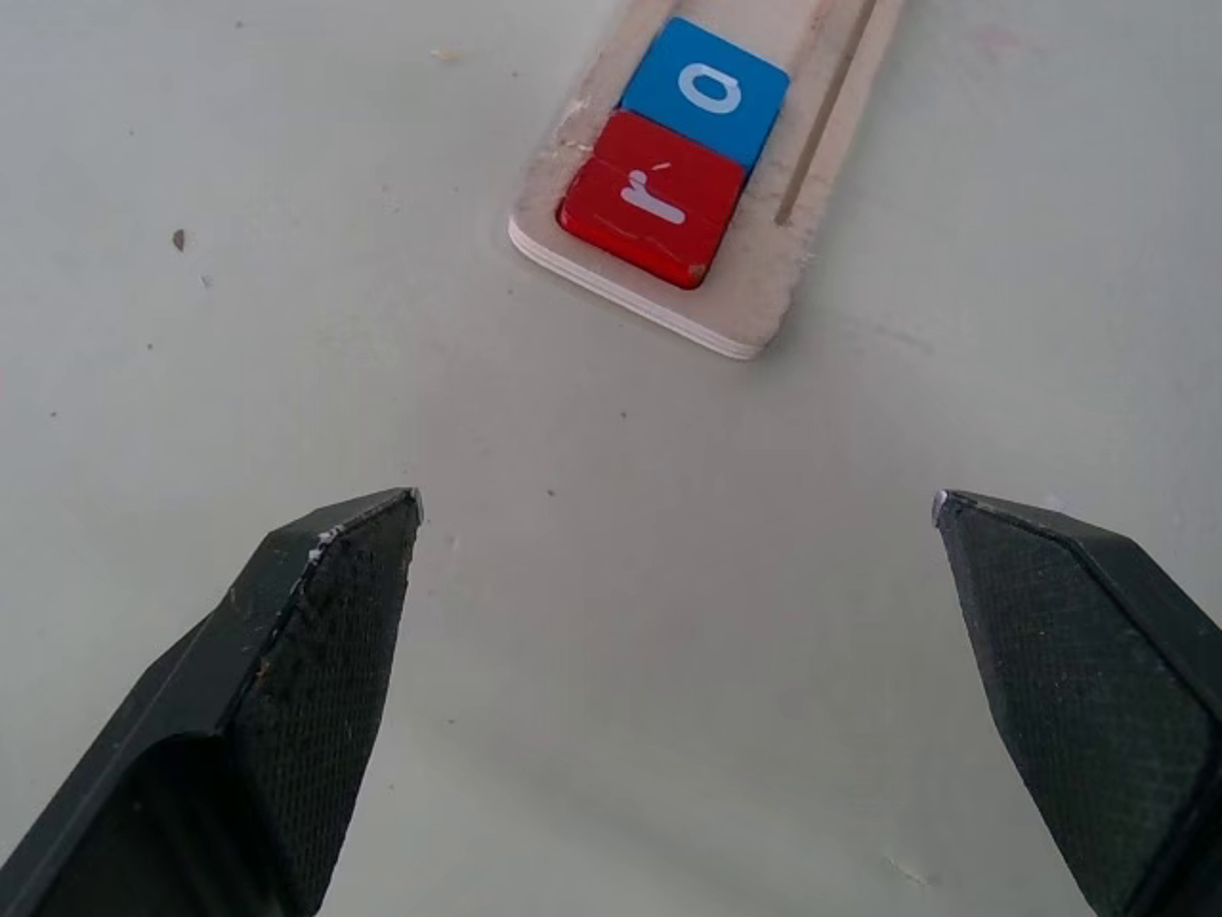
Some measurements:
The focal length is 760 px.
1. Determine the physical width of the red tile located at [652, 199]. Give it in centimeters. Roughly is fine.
The red tile located at [652, 199]: about 3 centimeters.
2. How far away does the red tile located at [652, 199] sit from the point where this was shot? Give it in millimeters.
It's 158 millimeters away.
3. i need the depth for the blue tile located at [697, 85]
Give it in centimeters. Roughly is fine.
About 17 centimeters from the camera.
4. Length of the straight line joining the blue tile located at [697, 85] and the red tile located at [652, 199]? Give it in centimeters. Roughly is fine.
The distance is about 3 centimeters.
